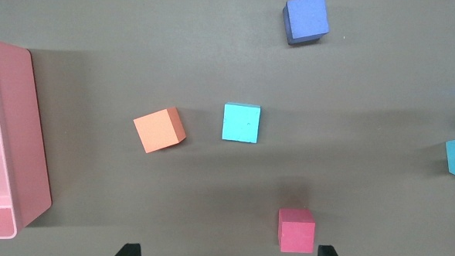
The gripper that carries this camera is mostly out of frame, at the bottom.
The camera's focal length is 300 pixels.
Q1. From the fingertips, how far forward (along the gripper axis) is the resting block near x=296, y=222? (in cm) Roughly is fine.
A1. Estimated 36 centimetres.

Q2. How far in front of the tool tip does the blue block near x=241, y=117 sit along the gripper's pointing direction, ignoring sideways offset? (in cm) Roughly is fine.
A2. About 34 centimetres, forward only.

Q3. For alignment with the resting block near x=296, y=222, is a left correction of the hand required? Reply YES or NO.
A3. NO.

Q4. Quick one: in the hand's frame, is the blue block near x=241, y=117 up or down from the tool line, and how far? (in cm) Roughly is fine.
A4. The up/down move of the end effector in its own frame that lines it up with the blue block near x=241, y=117 is 7 centimetres up.

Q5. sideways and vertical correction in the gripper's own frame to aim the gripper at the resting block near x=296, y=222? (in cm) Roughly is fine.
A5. Move the gripper 9 centimetres to the right and 12 centimetres down.

